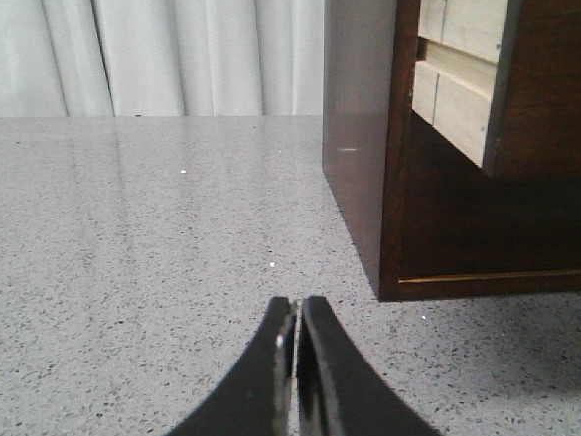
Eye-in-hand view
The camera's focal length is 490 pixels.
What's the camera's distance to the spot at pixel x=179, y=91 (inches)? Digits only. 28.5
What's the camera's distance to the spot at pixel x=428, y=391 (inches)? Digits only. 9.0
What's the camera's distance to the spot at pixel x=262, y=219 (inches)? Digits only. 15.7
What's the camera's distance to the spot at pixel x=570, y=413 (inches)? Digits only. 8.5
